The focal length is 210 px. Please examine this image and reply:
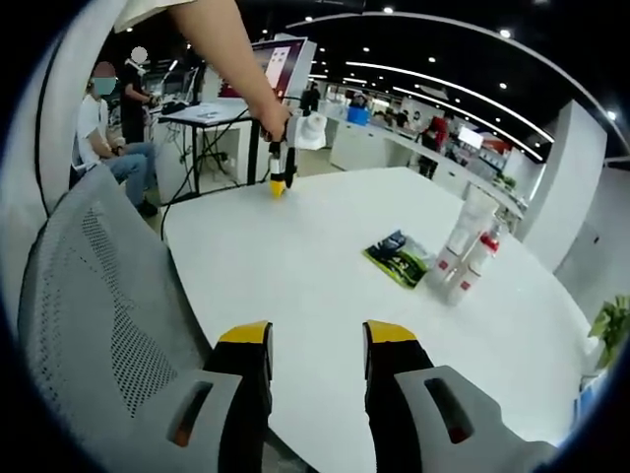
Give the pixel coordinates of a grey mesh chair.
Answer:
[94, 325]

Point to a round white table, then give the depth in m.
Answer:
(325, 286), 0.305 m

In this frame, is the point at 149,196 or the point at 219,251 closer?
the point at 219,251

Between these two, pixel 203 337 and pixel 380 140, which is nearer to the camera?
pixel 203 337

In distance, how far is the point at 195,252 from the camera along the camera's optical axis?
11.46 inches

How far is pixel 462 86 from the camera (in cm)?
290.7

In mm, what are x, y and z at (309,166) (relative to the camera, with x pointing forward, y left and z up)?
(2930, 105, 975)

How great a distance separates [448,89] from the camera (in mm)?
3508

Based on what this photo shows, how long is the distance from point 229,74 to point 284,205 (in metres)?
0.305

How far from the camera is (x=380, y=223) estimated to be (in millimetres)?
507

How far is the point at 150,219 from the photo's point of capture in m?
1.304

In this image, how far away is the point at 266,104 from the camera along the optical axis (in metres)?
0.309

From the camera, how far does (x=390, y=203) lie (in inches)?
24.82

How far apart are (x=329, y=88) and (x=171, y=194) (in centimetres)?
477.9

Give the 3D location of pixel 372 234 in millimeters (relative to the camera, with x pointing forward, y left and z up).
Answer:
(455, -124, -2)

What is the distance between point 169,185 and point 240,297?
1.694m

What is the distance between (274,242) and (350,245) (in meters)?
0.147

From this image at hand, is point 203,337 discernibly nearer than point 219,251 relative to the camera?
Yes

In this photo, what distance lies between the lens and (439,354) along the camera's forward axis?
23.1 cm
